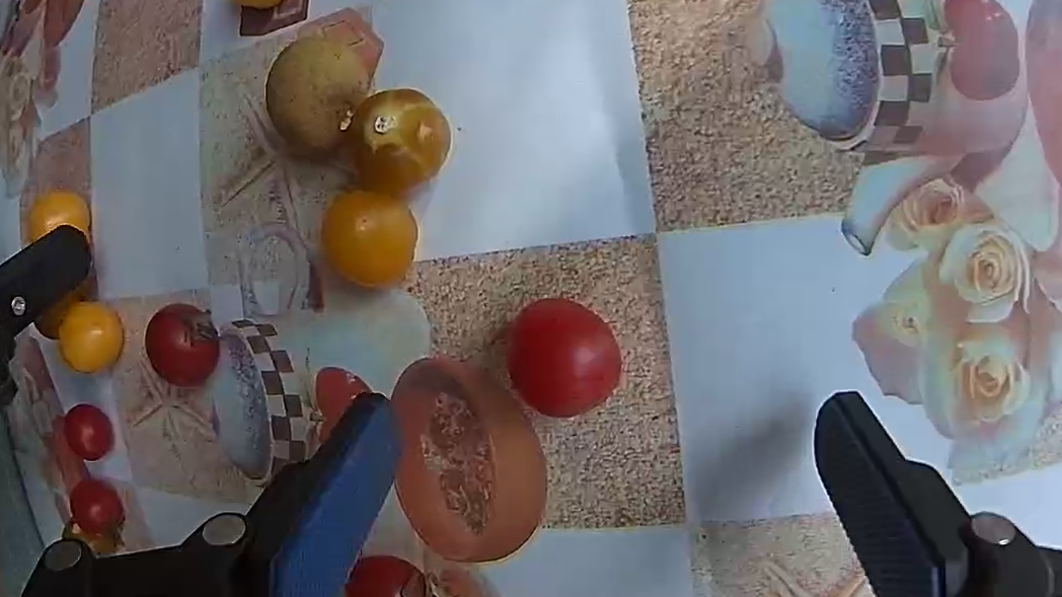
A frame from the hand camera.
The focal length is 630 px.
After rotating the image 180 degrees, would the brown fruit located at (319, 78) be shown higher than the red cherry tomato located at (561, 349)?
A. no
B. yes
A.
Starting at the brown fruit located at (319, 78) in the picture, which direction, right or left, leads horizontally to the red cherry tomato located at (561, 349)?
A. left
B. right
B.
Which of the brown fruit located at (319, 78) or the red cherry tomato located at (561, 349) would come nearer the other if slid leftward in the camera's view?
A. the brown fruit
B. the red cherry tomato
B.
